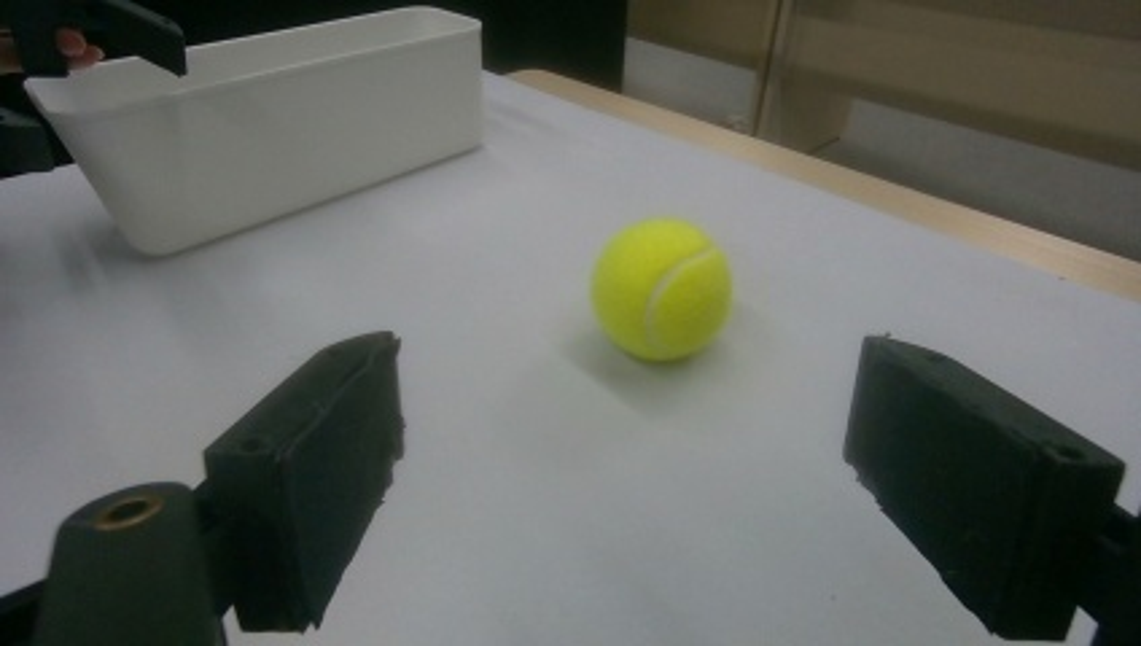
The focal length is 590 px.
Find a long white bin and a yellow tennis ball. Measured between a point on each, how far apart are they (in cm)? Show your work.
Long white bin: at (267, 122), depth ≈ 36.4 cm
Yellow tennis ball: at (660, 289), depth ≈ 25.5 cm
Offset across the image ≈ 25.4 cm
Depth offset = 36.4 − 25.5 = 10.9 cm
Distance = √(offset across the image² + depth offset²) = √(25.4² + 10.9²) = 27.6 cm
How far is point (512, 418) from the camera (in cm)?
27.0
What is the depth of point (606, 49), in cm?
158.8
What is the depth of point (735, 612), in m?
0.20
